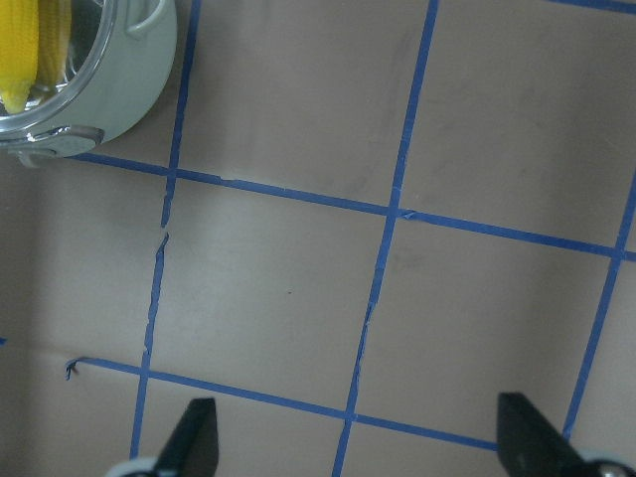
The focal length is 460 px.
distant one of pixel x=456, y=80, pixel x=37, y=327:
pixel x=37, y=327
distant one of pixel x=179, y=197, pixel x=167, y=38:
pixel x=179, y=197
distant one of pixel x=125, y=76, pixel x=280, y=258:
pixel x=280, y=258
estimated depth of pixel x=564, y=104:
45.9 cm
